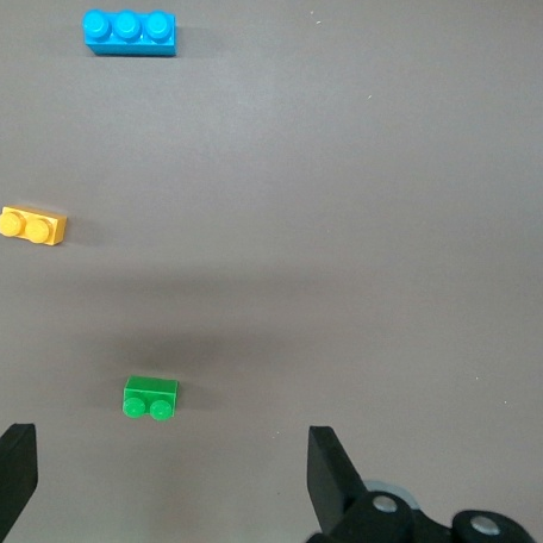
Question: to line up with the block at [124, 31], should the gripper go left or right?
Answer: left

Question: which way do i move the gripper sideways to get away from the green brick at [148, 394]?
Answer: right

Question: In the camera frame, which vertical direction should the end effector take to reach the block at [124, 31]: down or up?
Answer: up

